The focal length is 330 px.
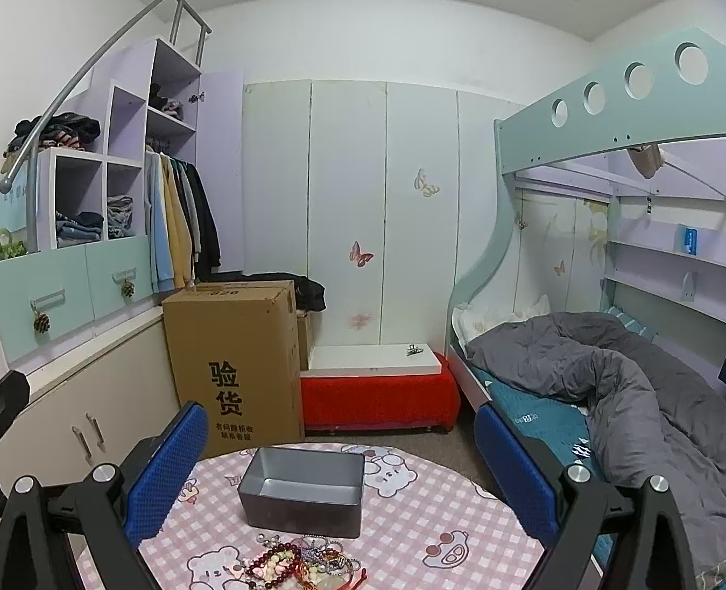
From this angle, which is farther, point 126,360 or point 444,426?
point 444,426

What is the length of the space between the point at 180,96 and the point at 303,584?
1.993 metres

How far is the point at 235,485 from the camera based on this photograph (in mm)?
394

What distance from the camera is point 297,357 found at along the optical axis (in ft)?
4.359

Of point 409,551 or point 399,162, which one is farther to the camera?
point 399,162

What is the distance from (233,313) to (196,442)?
0.984 meters

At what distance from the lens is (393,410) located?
59.57 inches

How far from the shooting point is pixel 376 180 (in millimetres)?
1630

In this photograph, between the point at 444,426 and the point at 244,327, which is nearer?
the point at 244,327

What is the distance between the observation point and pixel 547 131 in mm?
1107

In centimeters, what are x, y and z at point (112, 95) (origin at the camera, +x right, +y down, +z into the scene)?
(-83.0, -70.3, 73.0)

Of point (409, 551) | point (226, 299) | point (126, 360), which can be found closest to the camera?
point (409, 551)

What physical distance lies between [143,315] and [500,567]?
123.8 centimetres

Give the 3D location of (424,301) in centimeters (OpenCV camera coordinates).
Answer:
(33.1, 3.5, 177.7)

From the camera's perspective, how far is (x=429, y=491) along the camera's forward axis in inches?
15.48

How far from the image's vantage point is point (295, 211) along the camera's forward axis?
1.640 m

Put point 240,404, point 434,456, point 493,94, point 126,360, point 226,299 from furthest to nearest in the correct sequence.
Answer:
point 493,94 > point 434,456 > point 240,404 > point 226,299 > point 126,360

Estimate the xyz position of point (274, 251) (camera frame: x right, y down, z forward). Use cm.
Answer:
(-45.9, -22.8, 167.8)

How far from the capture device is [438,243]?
1713 millimetres

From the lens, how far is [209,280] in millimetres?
1479

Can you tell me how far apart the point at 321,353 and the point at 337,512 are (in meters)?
1.381

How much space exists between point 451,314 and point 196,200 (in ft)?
4.636

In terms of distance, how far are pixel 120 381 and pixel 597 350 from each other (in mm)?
1550
